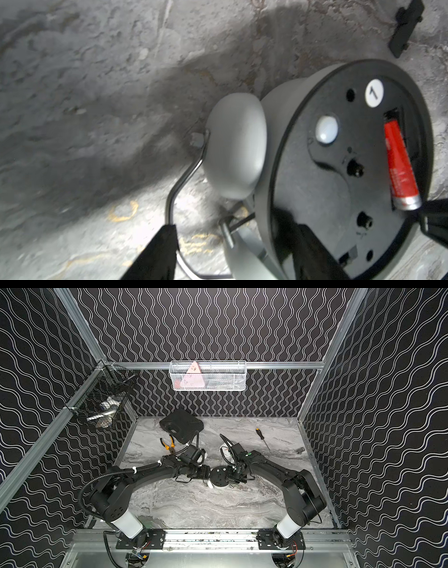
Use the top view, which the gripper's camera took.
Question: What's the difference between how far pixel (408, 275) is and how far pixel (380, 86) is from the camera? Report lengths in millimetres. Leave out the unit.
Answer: 142

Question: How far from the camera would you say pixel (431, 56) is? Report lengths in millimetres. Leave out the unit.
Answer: 201

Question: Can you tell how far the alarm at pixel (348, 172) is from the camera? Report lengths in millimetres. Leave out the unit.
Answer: 109

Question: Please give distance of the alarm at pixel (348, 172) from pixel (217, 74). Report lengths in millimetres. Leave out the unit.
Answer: 84

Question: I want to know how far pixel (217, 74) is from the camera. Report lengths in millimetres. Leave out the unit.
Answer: 130

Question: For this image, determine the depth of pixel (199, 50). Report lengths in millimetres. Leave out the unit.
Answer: 124

